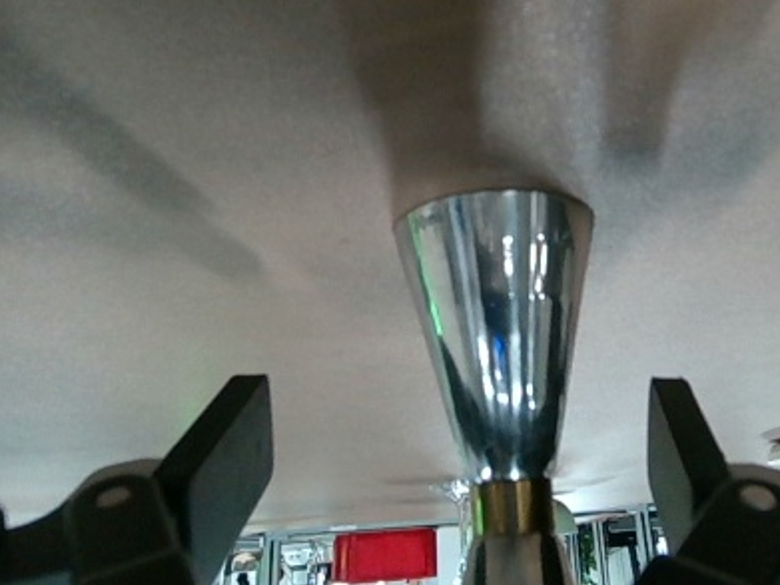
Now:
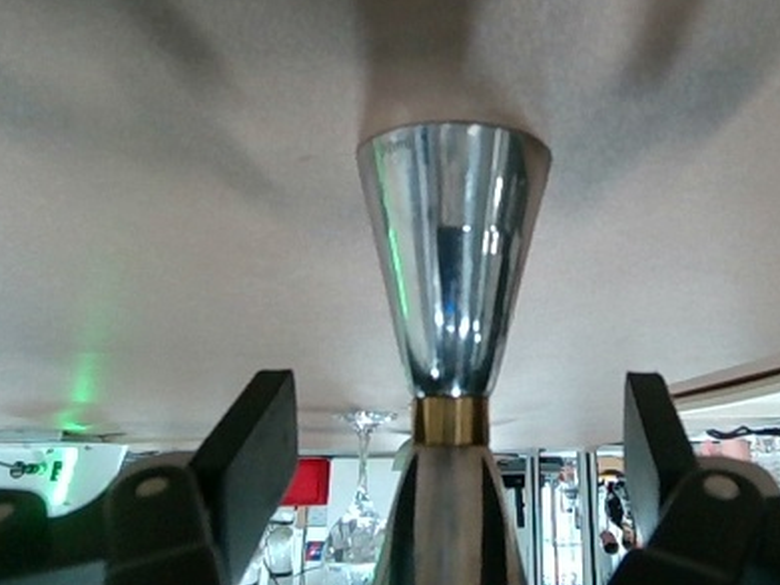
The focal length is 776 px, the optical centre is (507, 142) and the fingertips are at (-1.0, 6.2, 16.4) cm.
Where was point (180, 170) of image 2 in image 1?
[223, 265]
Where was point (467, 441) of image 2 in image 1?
[530, 528]
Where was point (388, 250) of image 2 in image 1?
[431, 327]
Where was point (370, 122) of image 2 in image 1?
[400, 199]
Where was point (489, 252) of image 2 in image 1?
[537, 318]
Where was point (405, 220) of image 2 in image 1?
[447, 295]
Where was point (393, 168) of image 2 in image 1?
[430, 243]
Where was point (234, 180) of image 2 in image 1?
[278, 269]
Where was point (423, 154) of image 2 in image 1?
[459, 225]
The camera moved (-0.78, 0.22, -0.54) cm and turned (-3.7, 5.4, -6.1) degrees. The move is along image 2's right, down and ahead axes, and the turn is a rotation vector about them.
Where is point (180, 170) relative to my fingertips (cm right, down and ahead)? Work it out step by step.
In image 1: (223, 265)
Lens distortion: small
Corrected for the turn = (223, 265) rotated by (3.7, -5.4, 6.1) degrees = (130, 182)
Disparity in x = 130 - 180 = -50 px
Pixels from centre = 130 - 507 = -377 px
Depth = (focal length * move right - pixels from centre * move ahead) / disparity = (776 * (-0.78) - (-377) * (-0.54)) / (-50) = (-605.28 - 203.58) / (-50) = -808.86 / (-50) = 16.2 cm
Right of the camera = (x - centre x) * depth / focal length = (180 - 507) * 16.2 / 776 = -6.8 cm
Down from the camera = (y - centre y) * depth / focal length = (170 - 142) * 16.2 / 776 = 0.6 cm
Offset = (right, down, depth) - fingertips = (-6.8, 0.6, 16.2) - (-1.0, 6.2, 16.4) = (-5.8, -5.6, -0.2) cm
Would the fingertips close on that exact spot? no
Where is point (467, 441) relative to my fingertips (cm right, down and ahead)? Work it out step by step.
In image 1: (530, 528)
Lens distortion: small
Corrected for the turn = (530, 528) rotated by (3.7, -5.4, 6.1) degrees = (420, 465)
Disparity in x = 420 - 467 = -47 px
Pixels from centre = 420 - 507 = -87 px
Depth = (focal length * move right - pixels from centre * move ahead) / disparity = (776 * (-0.78) - (-87) * (-0.54)) / (-47) = (-605.28 - 46.98) / (-47) = -652.26 / (-47) = 13.9 cm
Right of the camera = (x - centre x) * depth / focal length = (467 - 507) * 13.9 / 776 = -0.7 cm
Down from the camera = (y - centre y) * depth / focal length = (441 - 142) * 13.9 / 776 = 5.4 cm
Offset = (right, down, depth) - fingertips = (-0.7, 5.4, 13.9) - (-1.0, 6.2, 16.4) = (0.3, -0.8, -2.5) cm
Would the fingertips close on that exact spot? maybe
